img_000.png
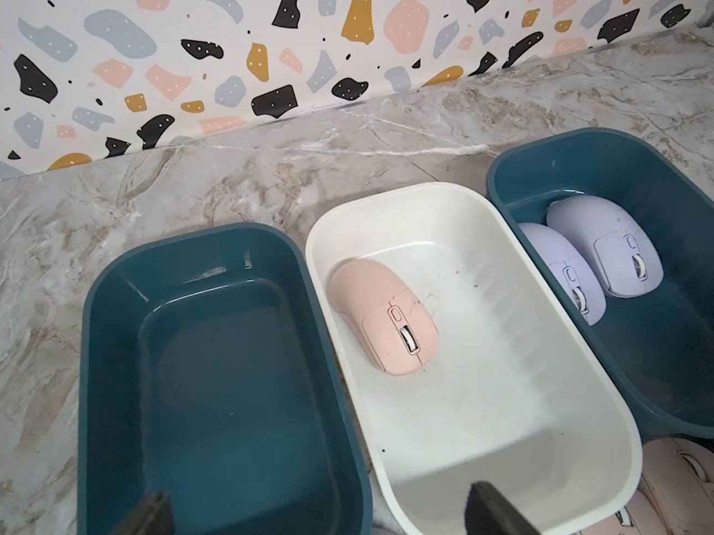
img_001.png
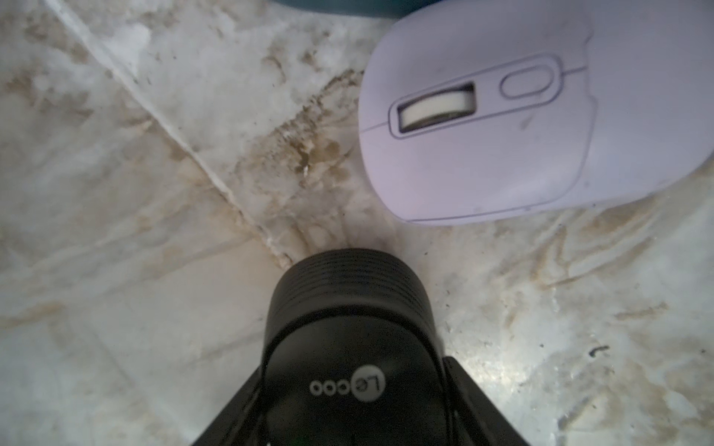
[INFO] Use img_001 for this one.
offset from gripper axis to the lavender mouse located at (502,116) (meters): right: 0.035 / up: 0.084
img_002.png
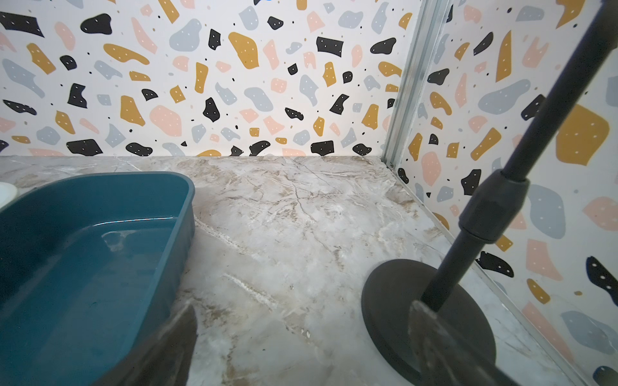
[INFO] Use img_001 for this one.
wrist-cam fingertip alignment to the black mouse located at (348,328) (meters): left: 0.001 / up: 0.035
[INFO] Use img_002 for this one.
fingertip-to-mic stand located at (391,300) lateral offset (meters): right: 0.083
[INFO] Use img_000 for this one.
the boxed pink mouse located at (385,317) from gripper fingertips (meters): 0.206
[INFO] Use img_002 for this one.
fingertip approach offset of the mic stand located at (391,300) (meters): 0.081
